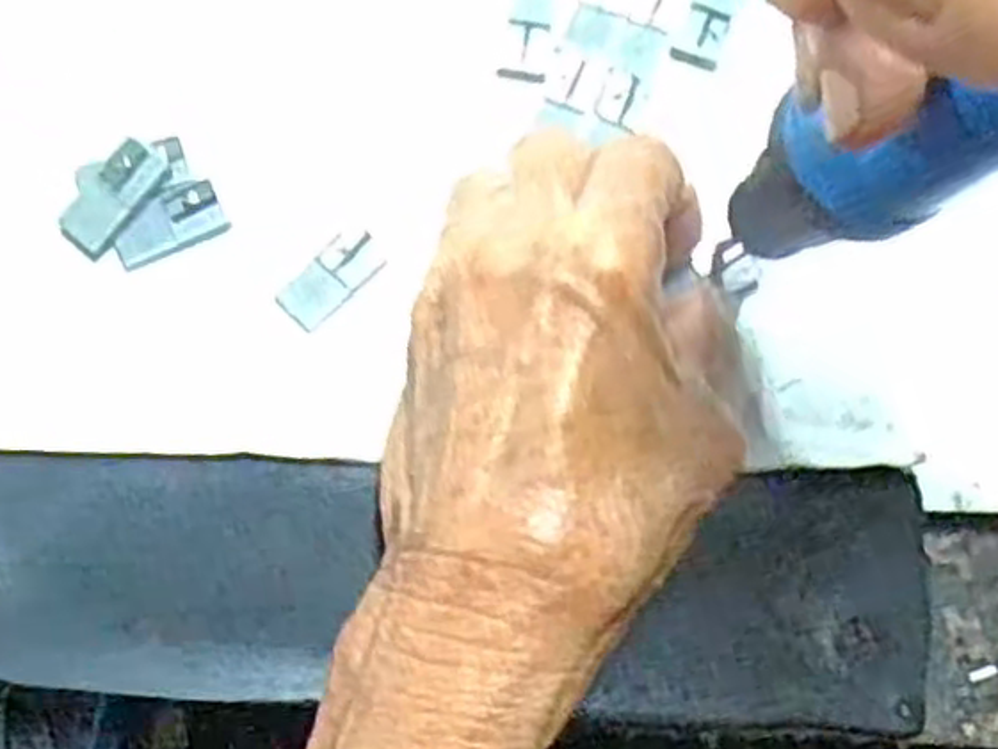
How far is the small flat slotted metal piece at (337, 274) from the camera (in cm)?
26.8
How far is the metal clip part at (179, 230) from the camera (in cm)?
27.1
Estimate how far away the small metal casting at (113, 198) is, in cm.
26.8
